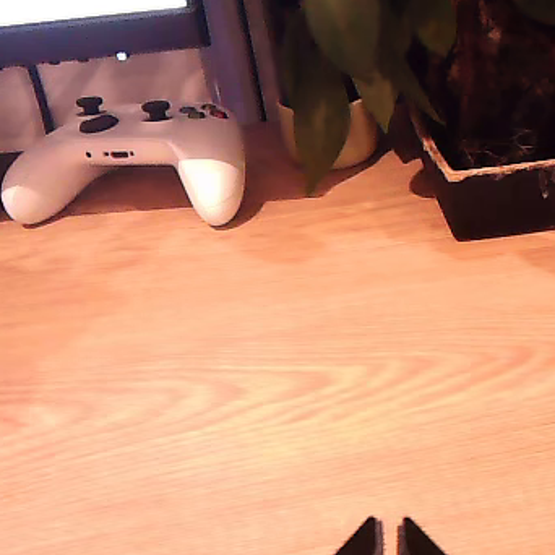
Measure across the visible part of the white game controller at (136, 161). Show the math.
True size ≈ 15.1 cm
Endpoints: (17, 160), (244, 162)
Apparent size = √((244 − 17)² + (162 − 160)²) = 227 px
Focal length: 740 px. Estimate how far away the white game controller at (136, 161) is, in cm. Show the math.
Depth = focal length × true size / apparent size = 740 × 15.1 / 227 = 49.2 cm
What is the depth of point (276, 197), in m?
0.480
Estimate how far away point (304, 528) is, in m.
0.272
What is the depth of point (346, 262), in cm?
41.1
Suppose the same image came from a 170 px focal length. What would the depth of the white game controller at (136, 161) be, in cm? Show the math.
Depth = focal length × true size / apparent size = 170 × 15.1 / 227 = 11.3 cm
